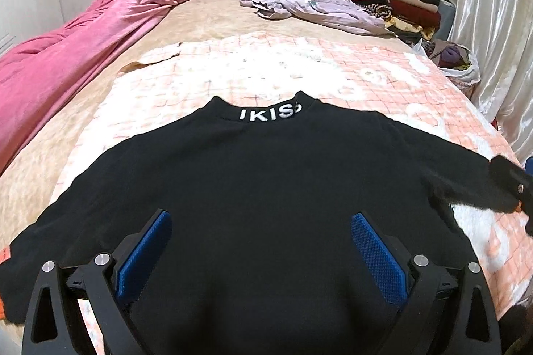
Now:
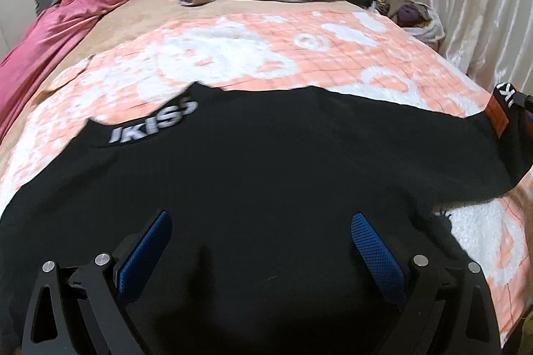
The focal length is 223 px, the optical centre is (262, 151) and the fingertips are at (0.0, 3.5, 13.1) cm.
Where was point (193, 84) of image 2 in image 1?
[298, 91]
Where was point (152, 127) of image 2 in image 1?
[273, 115]
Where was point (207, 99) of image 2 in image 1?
[309, 105]
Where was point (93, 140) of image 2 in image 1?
[223, 113]
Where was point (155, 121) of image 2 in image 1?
[276, 111]
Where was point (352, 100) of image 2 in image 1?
[401, 126]
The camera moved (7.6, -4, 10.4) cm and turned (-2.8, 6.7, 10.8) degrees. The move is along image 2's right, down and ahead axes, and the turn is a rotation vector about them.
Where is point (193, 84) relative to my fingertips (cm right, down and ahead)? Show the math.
Match in image 1: (298, 91)
Lens distortion: too large to triangulate
Estimated depth ≈ 23.0 cm
Right of the camera ≈ -7.6 cm
Down from the camera ≈ -7.4 cm
Offset = (right, down, depth) - fingertips = (-7.6, -7.4, 23.0) - (0.0, 3.5, 13.1) = (-7.6, -10.9, 9.9) cm
Between the fingers? no
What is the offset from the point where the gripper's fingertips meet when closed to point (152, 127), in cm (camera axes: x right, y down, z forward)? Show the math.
Match in image 1: (273, 115)
Lens distortion: too large to triangulate
Estimated depth ≈ 19.6 cm
Right of the camera ≈ -10.6 cm
Down from the camera ≈ -2.4 cm
Offset = (right, down, depth) - fingertips = (-10.6, -2.4, 19.6) - (0.0, 3.5, 13.1) = (-10.6, -5.9, 6.5) cm
Between the fingers? no
